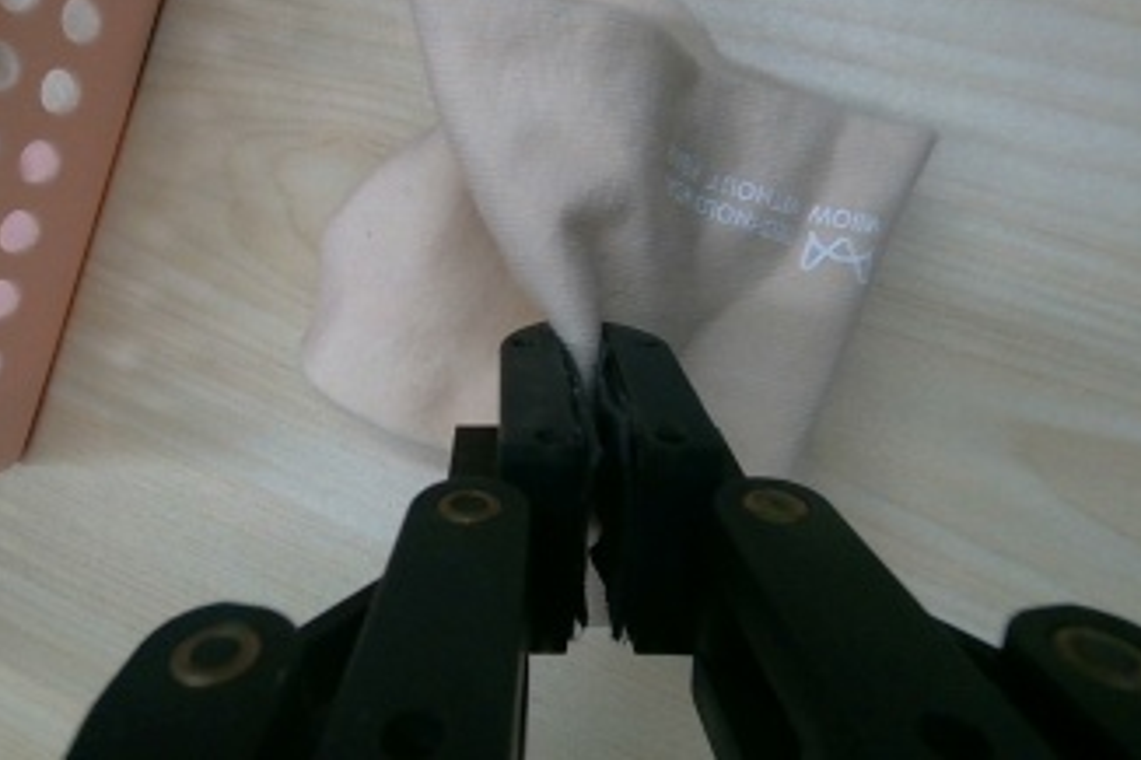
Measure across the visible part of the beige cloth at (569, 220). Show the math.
True size ~ 8.5 cm
Edge pixels: (389, 163), (856, 311)
Size in pixels = sqrt((856 - 389)**2 + (311 - 163)**2) = 490 px
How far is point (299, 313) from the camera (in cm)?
16.7
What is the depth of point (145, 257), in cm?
17.6
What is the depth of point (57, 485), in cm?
18.1
